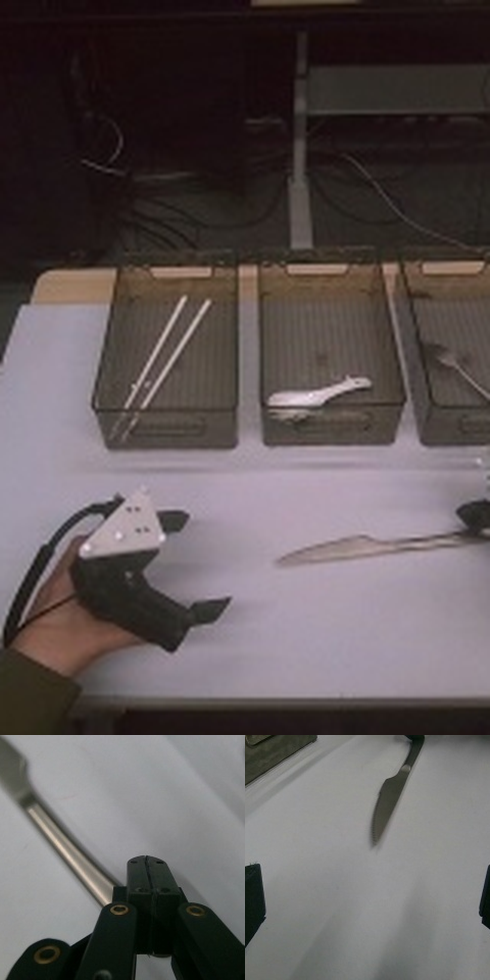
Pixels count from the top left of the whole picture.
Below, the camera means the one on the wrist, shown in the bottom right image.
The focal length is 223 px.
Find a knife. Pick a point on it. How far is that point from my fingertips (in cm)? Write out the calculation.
Where the fingertips would meet: pixel (371, 872), depth ≈ 11.4 cm
Knife: pixel (389, 800), depth ≈ 22.0 cm
Ahead = object depth - fingertip depth = 22.0 - 11.4 = 10.6 cm
Right of the fingertips ≈ 2.7 cm
Down from the fingertips ≈ -6.4 cm
Distance = √(ahead² + right² + down²) = √(10.6² + 2.7² + (-6.4)²) = 12.7 cm
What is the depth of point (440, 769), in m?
0.266
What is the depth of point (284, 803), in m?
0.205
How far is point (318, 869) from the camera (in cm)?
16.3
